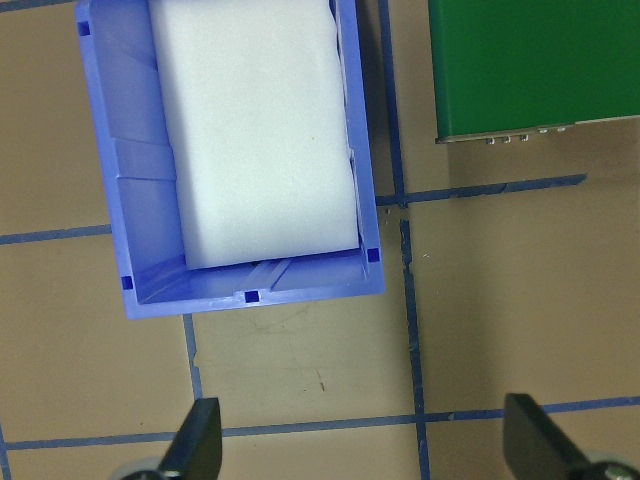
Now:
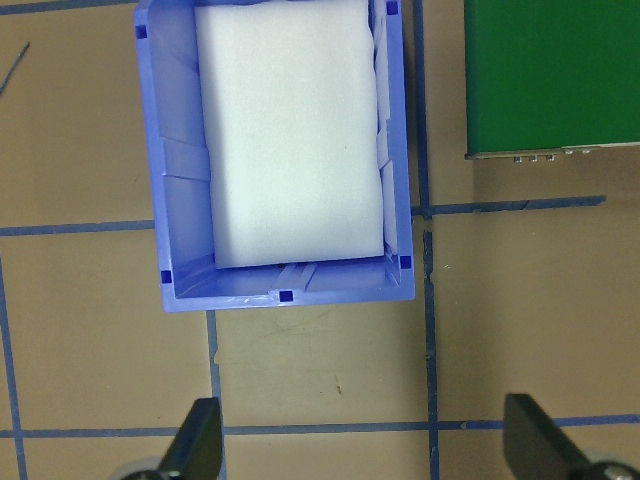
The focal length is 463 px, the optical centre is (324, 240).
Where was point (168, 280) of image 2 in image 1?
[129, 286]
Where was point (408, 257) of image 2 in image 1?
[375, 249]
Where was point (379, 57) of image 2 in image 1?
[339, 42]
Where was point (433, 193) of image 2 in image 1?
[408, 181]
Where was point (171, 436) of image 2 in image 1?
[158, 441]
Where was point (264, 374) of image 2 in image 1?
[245, 375]
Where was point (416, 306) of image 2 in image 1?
[396, 298]
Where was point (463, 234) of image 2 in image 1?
[441, 221]
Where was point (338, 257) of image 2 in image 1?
[312, 252]
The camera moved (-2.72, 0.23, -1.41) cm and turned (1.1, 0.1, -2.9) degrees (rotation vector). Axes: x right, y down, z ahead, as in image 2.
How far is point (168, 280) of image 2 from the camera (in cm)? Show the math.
In image 1: (129, 286)
Lens distortion: small
Without the rotation = (129, 286) rotated by (-1.1, -0.1, 2.9) degrees = (125, 285)
Shift in x = 125 - 168 = -43 px
Pixels from centre = 125 - 324 = -199 px
Depth = (focal length * move right - pixels from centre * move ahead) / shift = (463 * (-2.72) - (-199) * (-1.41)) / (-43) = (-1259.36 - 280.59) / (-43) = -1539.95 / (-43) = 35.8 cm
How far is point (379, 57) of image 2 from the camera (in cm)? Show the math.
In image 1: (339, 42)
Lens distortion: small
Without the rotation = (339, 42) rotated by (-1.1, -0.1, 2.9) degrees = (348, 53)
Shift in x = 348 - 379 = -31 px
Pixels from centre = 348 - 324 = 24 px
Depth = (focal length * move right - pixels from centre * move ahead) / shift = (463 * (-2.72) - 24 * (-1.41)) / (-31) = (-1259.36 - (-33.84)) / (-31) = -1225.52 / (-31) = 39.5 cm
